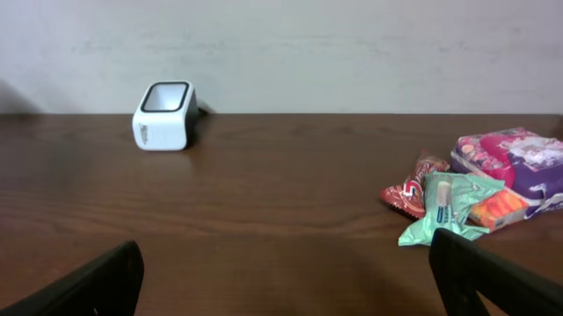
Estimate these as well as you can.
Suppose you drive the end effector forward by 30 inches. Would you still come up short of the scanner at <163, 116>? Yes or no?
No
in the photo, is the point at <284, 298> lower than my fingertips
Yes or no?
Yes
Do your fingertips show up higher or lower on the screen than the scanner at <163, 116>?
Lower
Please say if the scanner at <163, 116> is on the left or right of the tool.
Left
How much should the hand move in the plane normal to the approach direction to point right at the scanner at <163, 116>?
7.5 inches to the left; 2.4 inches down
